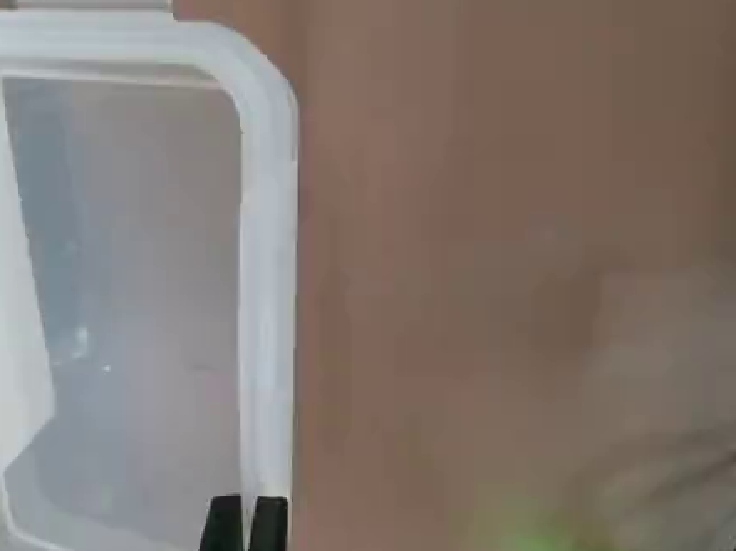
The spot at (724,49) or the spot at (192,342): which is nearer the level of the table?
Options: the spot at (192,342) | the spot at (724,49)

the spot at (724,49)

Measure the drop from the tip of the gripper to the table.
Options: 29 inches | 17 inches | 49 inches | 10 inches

10 inches

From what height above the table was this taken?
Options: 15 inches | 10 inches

15 inches

